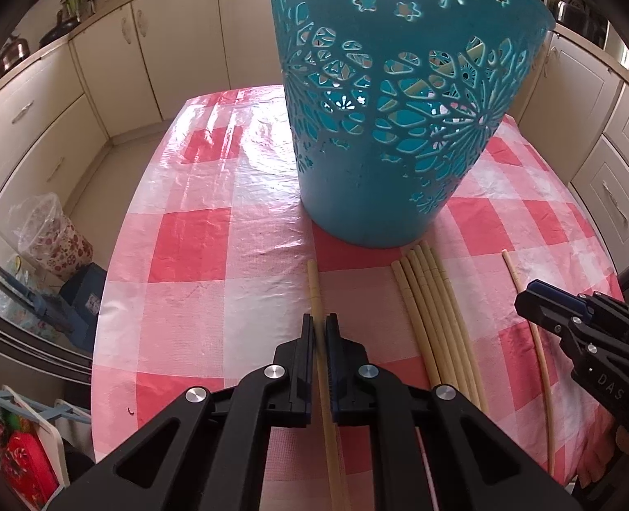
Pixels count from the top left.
1. Need depth of the single pale wooden chopstick @ column 315, row 287 from the camera. In centimetres, please. Answer in JSON.
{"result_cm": 14.2}
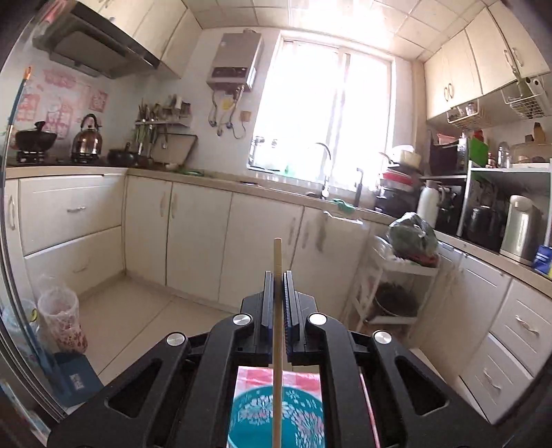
2. Need depth of the spot at pixel column 291, row 160 from the camera. In centimetres, please. Answer in JSON.
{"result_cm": 159.4}
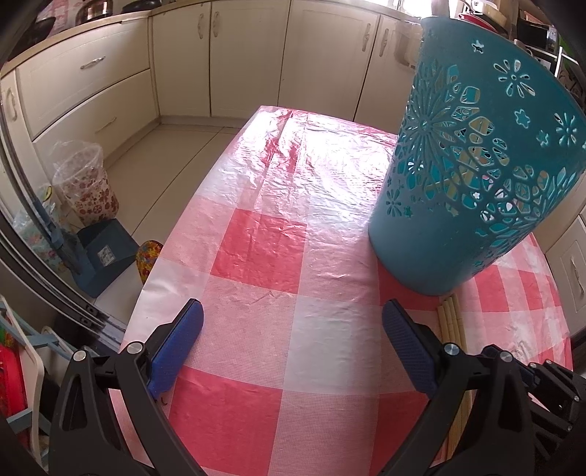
3. Need depth of the bin @ column 473, row 176 from the camera. In centimetres, please. Answer in JSON.
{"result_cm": 7.2}
